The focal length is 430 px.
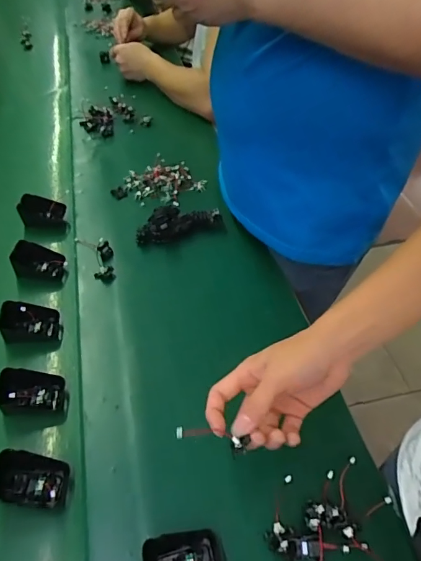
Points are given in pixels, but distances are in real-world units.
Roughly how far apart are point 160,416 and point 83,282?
0.220 m

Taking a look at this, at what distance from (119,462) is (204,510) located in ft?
0.318

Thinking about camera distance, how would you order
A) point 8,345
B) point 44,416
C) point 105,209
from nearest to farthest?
1. point 44,416
2. point 8,345
3. point 105,209

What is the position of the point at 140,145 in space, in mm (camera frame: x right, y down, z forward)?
(-142, -273, 852)

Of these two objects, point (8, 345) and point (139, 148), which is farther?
point (139, 148)

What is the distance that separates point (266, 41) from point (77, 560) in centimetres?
54.3

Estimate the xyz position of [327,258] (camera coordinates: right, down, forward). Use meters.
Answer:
(0.161, -0.031, 0.594)

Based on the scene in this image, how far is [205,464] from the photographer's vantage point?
464 millimetres

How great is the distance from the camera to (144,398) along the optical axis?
0.498 metres

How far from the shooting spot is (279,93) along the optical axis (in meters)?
0.463

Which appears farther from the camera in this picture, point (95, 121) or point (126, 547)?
point (95, 121)

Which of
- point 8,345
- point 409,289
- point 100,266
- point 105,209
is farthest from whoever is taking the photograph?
point 105,209

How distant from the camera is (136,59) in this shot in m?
0.938

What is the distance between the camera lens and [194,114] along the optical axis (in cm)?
93.1

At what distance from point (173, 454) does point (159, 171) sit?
47.9 cm

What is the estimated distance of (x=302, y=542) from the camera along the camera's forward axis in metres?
0.403

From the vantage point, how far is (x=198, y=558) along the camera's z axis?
0.393m

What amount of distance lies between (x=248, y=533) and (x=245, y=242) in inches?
14.69

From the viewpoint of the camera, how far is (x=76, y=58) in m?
1.050

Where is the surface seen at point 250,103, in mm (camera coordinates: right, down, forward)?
(47, -206, 490)

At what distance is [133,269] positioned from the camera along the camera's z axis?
61.3 cm

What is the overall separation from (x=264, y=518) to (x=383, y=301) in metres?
0.241

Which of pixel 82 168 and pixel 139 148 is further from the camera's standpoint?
pixel 139 148
